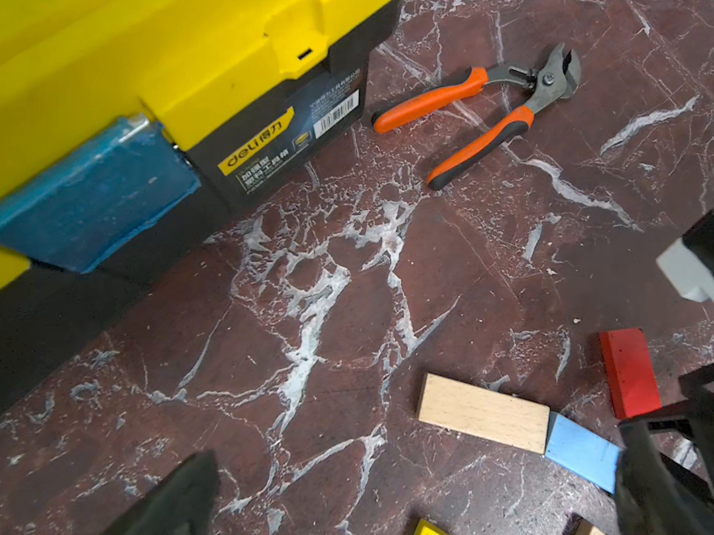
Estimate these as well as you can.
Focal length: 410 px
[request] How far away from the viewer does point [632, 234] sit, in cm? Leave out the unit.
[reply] 31.8
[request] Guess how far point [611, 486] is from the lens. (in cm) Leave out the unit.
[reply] 26.8
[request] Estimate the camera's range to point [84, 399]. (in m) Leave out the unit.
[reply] 0.296
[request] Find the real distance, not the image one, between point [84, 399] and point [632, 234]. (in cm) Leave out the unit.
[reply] 42.1
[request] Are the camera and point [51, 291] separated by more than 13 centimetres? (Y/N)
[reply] Y
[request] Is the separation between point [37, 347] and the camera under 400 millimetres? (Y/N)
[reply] Y
